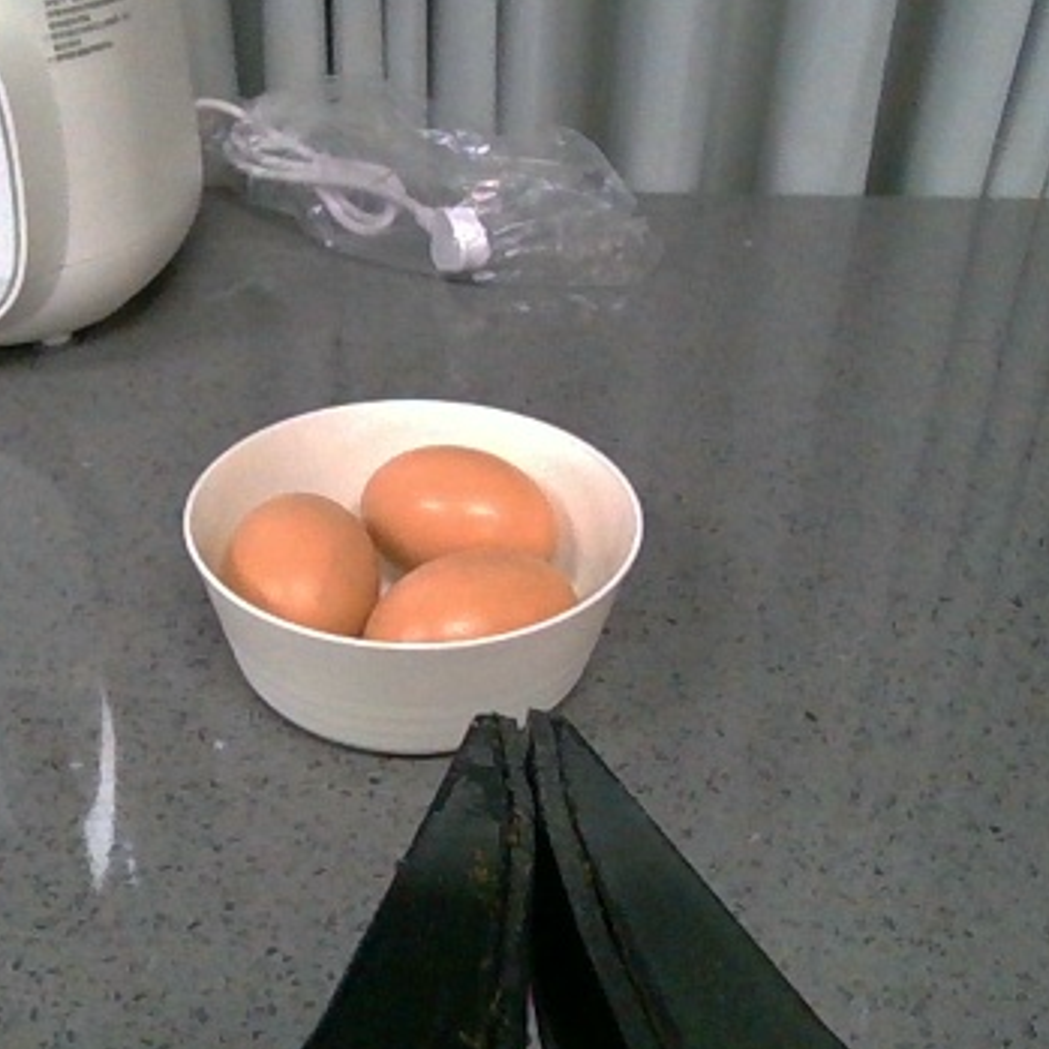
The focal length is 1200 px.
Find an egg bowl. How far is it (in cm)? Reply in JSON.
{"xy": [401, 698], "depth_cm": 27.3}
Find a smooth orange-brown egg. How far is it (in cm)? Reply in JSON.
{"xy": [434, 497], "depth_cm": 33.0}
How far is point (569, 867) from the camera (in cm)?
8.0
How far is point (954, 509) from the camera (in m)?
0.395
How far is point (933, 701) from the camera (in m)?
0.312
